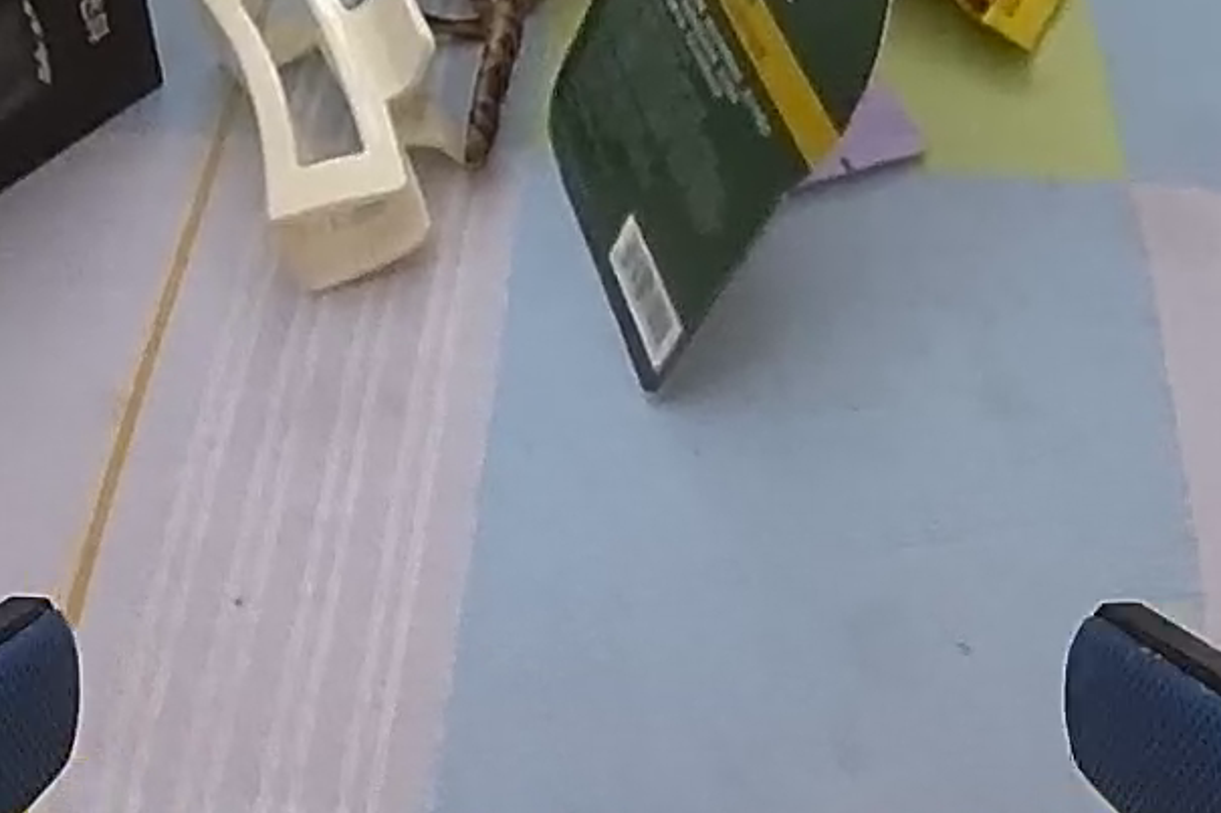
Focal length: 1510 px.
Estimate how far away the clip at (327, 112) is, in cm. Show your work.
Actual span ≈ 3.7 cm
Edges: (260, 133), (426, 82)
Span in pixels = sqrt((426 - 260)^2 + (133 - 82)^2) = 174 px
Distance from the camera = focal length * actual span / span in pixels = 1510 * 3.7 / 174 = 32.1 cm
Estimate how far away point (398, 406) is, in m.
0.30
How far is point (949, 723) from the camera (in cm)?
25.7
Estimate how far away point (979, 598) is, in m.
0.27
